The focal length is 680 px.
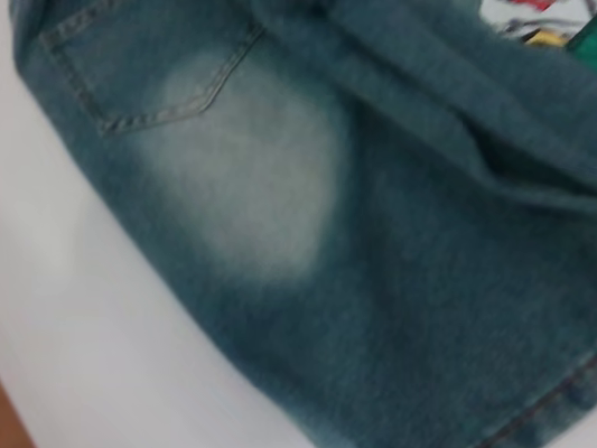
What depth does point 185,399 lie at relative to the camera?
12.33 inches

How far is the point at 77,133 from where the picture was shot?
1.336 feet

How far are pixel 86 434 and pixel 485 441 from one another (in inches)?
7.23

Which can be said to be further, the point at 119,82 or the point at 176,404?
the point at 119,82

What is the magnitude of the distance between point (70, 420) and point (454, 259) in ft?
0.648

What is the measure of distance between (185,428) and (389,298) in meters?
0.109

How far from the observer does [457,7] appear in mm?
347

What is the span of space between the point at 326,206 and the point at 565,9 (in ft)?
0.490

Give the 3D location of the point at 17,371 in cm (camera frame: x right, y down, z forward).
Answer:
(-14.3, 7.5, 35.5)

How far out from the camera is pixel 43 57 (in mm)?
447

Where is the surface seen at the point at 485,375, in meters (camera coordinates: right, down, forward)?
(0.075, 0.061, 0.271)

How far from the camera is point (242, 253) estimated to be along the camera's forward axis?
334 millimetres

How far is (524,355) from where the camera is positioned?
0.269 meters

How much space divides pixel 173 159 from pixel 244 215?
0.200 feet

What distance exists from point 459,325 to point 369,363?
0.042m

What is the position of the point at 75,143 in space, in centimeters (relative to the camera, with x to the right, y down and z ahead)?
(-13.0, -4.7, 40.4)

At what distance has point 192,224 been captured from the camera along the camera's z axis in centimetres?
35.2

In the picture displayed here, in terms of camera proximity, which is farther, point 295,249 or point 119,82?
point 119,82

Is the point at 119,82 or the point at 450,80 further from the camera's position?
the point at 119,82

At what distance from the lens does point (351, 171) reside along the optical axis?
0.332 m

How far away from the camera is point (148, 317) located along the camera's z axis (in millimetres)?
339
